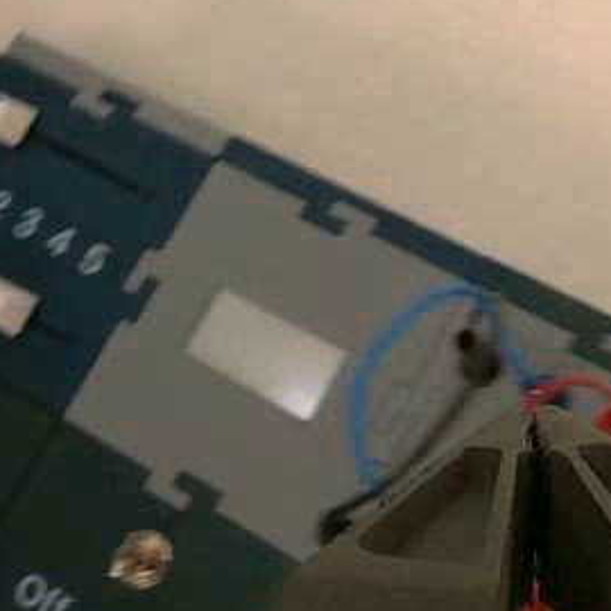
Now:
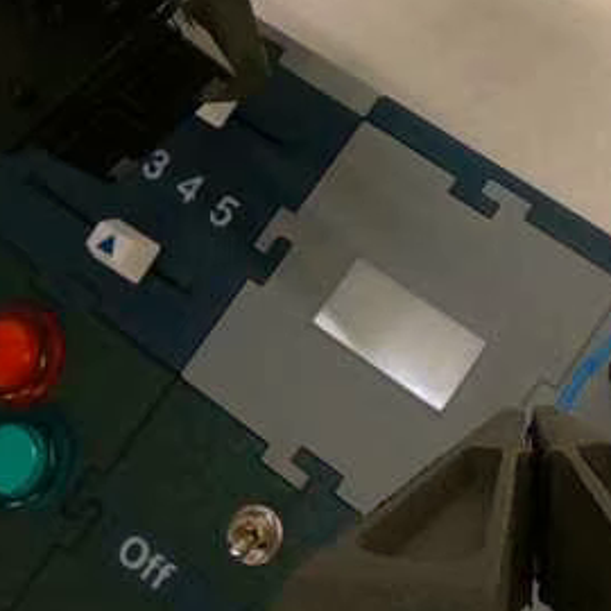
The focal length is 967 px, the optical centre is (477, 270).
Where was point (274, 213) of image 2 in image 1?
[140, 255]
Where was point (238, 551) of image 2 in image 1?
[128, 576]
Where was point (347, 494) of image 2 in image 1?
[226, 510]
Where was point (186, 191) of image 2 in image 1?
[58, 244]
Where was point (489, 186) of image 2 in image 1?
[338, 207]
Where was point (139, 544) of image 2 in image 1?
[36, 581]
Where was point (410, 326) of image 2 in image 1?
[275, 345]
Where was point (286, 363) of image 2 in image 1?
[162, 393]
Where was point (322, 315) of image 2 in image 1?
[193, 344]
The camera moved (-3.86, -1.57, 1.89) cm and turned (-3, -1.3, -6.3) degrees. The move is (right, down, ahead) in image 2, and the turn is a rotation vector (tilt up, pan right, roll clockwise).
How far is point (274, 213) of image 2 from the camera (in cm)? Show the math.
Same point in image 1: (140, 255)
Lens distortion: small
Without the rotation = (140, 255) rotated by (3, 1.3, 6.3) degrees = (170, 169)
Disparity in x = 170 - 274 = -104 px
Pixels from centre = 170 - 477 = -307 px
Depth = (focal length * move right - pixels from centre * move ahead) / disparity = (967 * (-3.86) - (-307) * 1.89) / (-104) = (-3732.62 - (-580.23)) / (-104) = -3152.39 / (-104) = 30.3 cm
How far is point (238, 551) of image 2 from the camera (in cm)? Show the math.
Same point in image 1: (128, 576)
Lens distortion: small
Without the rotation = (128, 576) rotated by (3, 1.3, 6.3) degrees = (129, 481)
Disparity in x = 129 - 238 = -109 px
Pixels from centre = 129 - 477 = -348 px
Depth = (focal length * move right - pixels from centre * move ahead) / disparity = (967 * (-3.86) - (-348) * 1.89) / (-109) = (-3732.62 - (-657.72)) / (-109) = -3074.9 / (-109) = 28.2 cm
